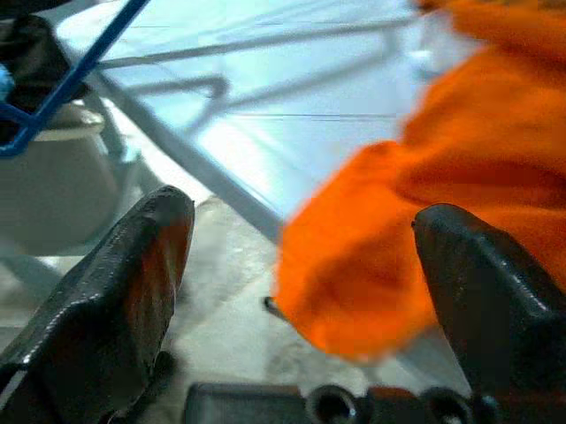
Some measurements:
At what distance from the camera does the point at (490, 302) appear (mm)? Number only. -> 69
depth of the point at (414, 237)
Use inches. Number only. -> 4.3
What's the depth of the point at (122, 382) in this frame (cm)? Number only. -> 6.6
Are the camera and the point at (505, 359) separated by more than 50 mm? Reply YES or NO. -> YES
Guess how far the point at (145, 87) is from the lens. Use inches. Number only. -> 12.1
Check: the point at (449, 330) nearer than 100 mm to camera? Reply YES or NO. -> YES
